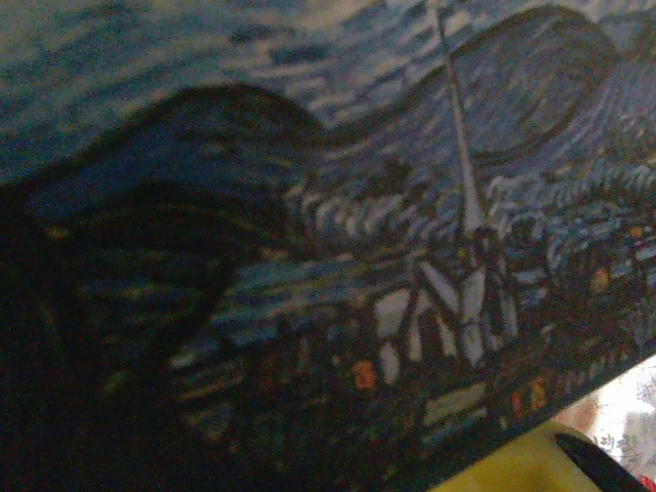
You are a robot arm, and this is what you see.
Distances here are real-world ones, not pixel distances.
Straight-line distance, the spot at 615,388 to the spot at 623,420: 39 mm.
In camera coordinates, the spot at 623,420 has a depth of 297 mm.
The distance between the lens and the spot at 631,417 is 303 mm.
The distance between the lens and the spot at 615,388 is 280 mm.
